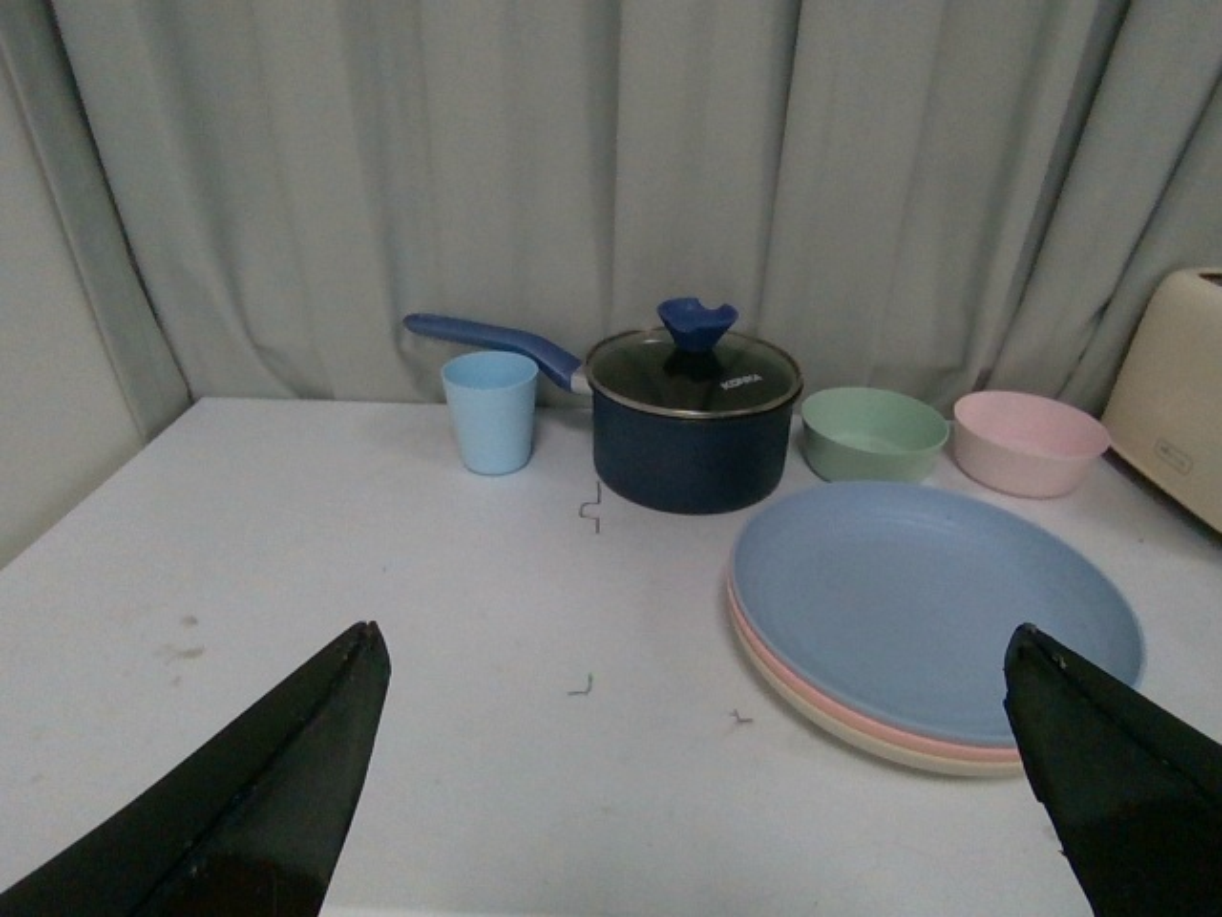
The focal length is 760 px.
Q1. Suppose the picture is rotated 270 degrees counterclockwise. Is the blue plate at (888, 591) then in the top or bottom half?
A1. bottom

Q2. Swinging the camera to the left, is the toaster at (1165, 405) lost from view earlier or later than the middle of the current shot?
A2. earlier

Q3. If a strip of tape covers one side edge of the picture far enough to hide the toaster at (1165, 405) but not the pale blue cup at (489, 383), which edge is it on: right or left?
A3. right

